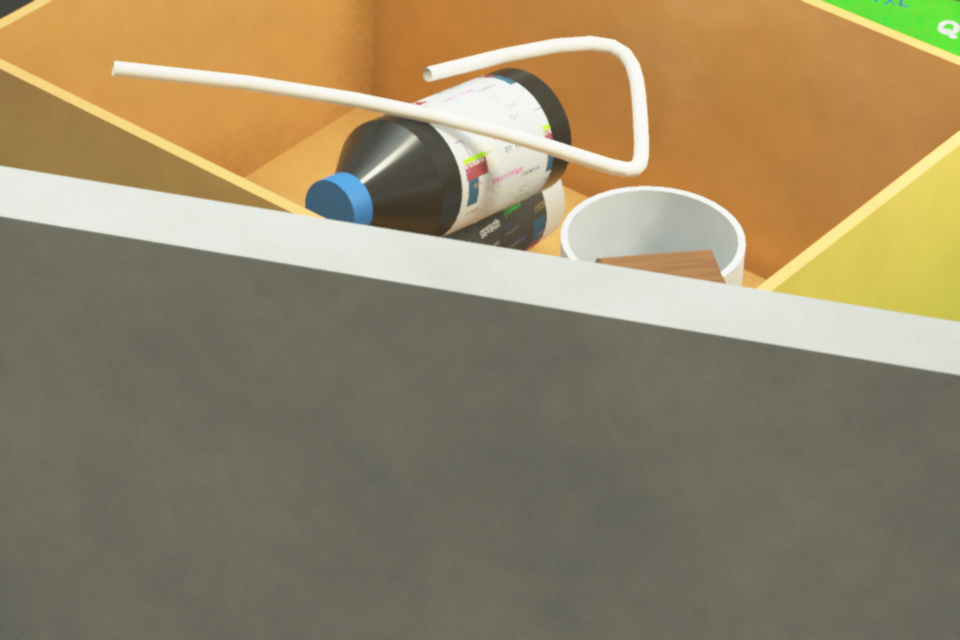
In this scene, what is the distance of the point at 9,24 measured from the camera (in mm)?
1513

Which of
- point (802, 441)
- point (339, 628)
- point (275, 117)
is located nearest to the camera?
point (802, 441)

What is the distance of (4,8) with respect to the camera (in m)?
3.028

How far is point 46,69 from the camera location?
154.7 centimetres

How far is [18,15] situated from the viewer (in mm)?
1519

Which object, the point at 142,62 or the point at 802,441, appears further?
the point at 142,62

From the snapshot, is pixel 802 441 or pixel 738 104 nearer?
pixel 802 441

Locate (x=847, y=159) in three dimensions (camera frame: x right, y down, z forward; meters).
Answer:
(0.179, -0.078, 1.575)

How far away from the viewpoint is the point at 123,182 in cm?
146.0

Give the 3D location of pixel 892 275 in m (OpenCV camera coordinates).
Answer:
(0.185, -0.020, 1.447)

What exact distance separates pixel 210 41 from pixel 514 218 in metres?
0.182

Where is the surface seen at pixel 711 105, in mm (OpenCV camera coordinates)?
(116, -107, 1617)

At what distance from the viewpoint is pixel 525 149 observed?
5.061ft

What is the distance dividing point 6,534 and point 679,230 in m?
0.789

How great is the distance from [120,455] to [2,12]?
7.469ft

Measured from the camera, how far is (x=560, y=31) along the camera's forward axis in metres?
1.662

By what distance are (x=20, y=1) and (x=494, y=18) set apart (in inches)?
56.22

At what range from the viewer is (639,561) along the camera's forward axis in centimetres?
77.6

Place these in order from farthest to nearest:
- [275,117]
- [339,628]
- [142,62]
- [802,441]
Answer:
[275,117] → [142,62] → [339,628] → [802,441]

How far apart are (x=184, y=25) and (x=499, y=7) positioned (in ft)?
0.561

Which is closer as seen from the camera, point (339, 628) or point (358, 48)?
point (339, 628)

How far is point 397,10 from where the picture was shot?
5.687ft

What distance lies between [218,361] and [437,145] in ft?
2.411
